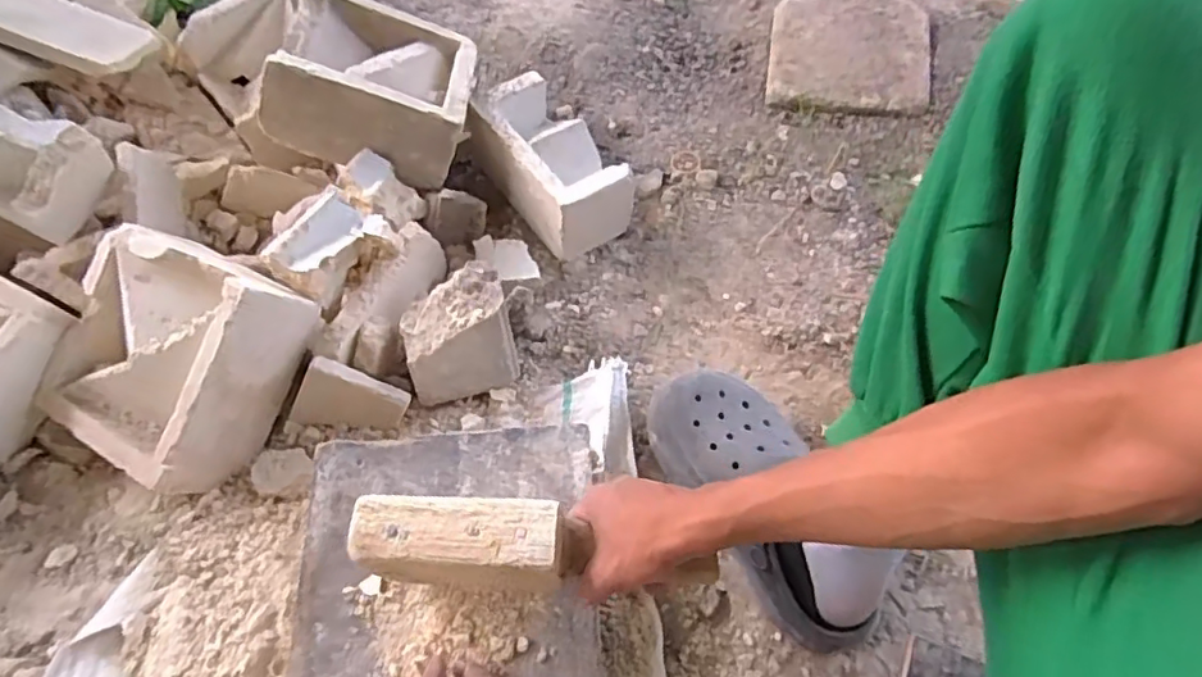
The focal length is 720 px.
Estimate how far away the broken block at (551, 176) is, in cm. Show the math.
Endpoints: (490, 89), (614, 238)
Physical size ≈ 23.0 cm
Apparent size = √((614 − 490)² + (238 − 89)²) = 194 px
Distance = focal length × physical size ÷ apparent size = 720 × 23.0 ÷ 194 = 85.4 cm
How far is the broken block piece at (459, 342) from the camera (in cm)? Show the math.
Endpoints: (468, 261), (500, 388)
Physical size ≈ 13.4 cm
Apparent size = √((500 − 468)² + (388 − 261)²) = 131 px
Distance = focal length × physical size ÷ apparent size = 720 × 13.4 ÷ 131 = 73.6 cm
